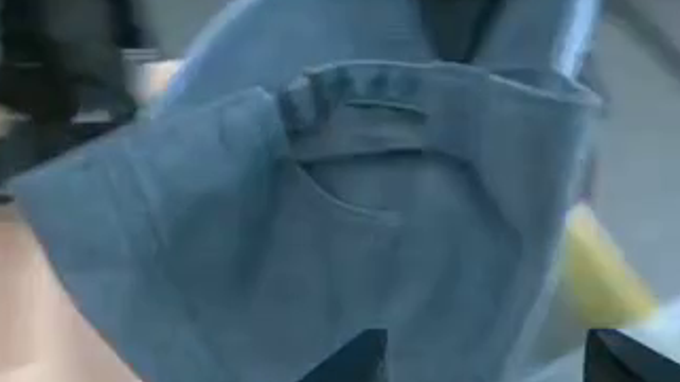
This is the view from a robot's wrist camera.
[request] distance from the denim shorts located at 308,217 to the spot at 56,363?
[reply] 32.9 cm
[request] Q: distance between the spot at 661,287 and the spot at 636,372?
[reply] 167.8 cm
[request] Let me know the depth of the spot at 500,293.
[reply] 19.4 cm
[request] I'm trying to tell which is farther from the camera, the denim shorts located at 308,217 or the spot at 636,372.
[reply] the denim shorts located at 308,217
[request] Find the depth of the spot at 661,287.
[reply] 156.8 cm
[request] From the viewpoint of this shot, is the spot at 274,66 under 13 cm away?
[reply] no
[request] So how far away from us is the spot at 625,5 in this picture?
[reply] 261.5 cm
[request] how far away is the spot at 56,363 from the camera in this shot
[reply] 50.8 cm
